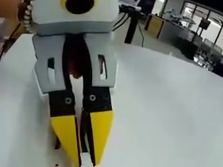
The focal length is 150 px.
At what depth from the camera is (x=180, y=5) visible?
5.155 metres

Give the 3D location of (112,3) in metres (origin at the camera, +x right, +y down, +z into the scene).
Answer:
(0.003, -0.071, 0.123)

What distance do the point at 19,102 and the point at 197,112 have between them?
0.383 m

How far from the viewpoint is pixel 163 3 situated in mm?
5130

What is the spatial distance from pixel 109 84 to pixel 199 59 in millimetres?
5139

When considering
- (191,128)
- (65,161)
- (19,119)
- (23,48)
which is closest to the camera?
(65,161)

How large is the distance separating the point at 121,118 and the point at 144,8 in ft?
19.135

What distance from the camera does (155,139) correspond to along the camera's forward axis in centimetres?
22.4

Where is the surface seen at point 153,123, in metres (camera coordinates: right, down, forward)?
(0.074, 0.065, 0.254)

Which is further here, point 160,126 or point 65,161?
point 160,126

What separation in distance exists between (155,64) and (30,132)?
0.432 meters

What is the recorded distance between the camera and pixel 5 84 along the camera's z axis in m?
0.229

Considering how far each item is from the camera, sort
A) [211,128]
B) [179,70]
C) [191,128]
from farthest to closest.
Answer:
1. [179,70]
2. [211,128]
3. [191,128]

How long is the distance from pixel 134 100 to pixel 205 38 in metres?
5.706

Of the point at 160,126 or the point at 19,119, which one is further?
the point at 160,126

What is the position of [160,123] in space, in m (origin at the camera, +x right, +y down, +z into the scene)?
(0.089, 0.067, 0.260)

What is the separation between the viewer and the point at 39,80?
129 millimetres

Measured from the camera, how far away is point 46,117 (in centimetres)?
19.8

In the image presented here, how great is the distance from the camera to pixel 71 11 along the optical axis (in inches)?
4.53

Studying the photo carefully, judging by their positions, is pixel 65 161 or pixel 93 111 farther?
pixel 65 161

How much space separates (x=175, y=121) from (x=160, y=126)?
0.046 m

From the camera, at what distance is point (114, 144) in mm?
195

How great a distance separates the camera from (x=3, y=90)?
21.7 cm
